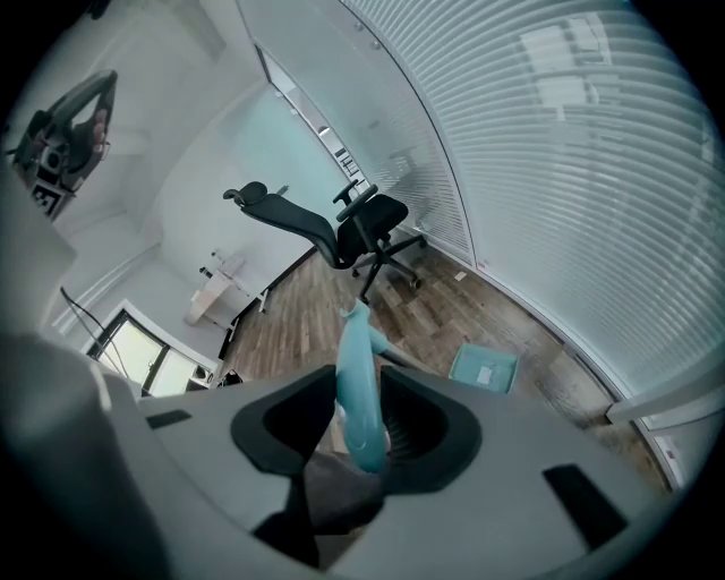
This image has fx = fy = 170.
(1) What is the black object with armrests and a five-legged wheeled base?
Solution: It is an office swivel chair.
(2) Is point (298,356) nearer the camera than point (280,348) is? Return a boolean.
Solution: true
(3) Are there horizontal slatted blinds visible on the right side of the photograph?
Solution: Yes, horizontal slatted blinds are visible on the right side.
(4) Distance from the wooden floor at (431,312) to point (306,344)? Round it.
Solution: 1.0 metres
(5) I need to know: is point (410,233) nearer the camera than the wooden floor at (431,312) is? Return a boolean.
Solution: false
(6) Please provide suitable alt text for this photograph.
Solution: A wide-angle view from a gripper shows an office interior with a light blue object held near the jaws.
